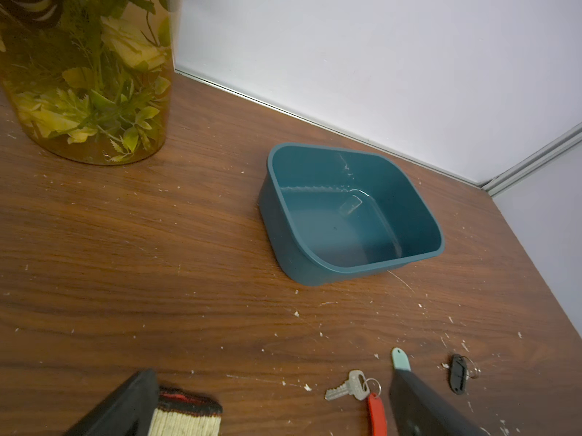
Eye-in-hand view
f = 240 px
Depth of the red tag at 378,423 from the viewer?
236 mm.
Depth of the teal storage box at 349,220 from the viewer?
377 mm.
In order to align with the red tag at 378,423, should the arm translate left or right?
Right.
Operator check: the teal storage box at 349,220 left or right of TCP?
Right.
Up or down relative to the camera picture to get the arm pointing at the red tag at 378,423?
Down.
